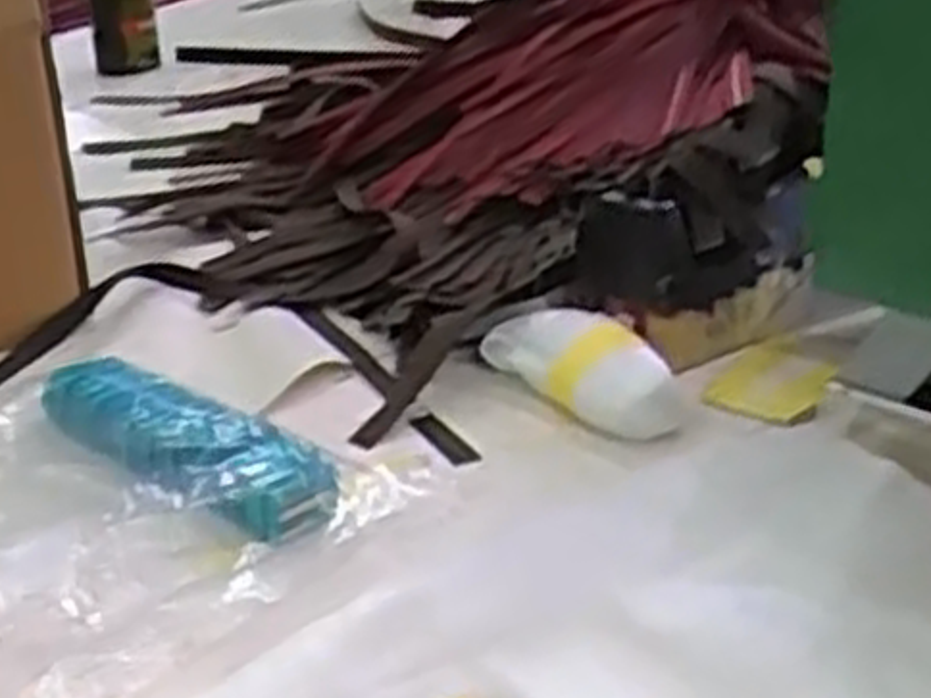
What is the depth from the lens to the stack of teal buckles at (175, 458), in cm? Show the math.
Edges: (55, 370), (332, 517)
True size across the view ≈ 15.5 cm
Size in the image = √((332 − 55)² + (517 − 370)²) = 314 px
Focal length ≈ 1490 px
Distance from the camera = focal length × true size ÷ size in the image = 1490 × 15.5 ÷ 314 = 73.6 cm
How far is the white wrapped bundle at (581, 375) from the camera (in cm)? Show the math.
Edges: (503, 321), (676, 429)
True size across the view ≈ 10.8 cm
Size in the image = √((676 − 503)² + (429 − 321)²) = 204 px
Distance from the camera = focal length × true size ÷ size in the image = 1490 × 10.8 ÷ 204 = 78.9 cm
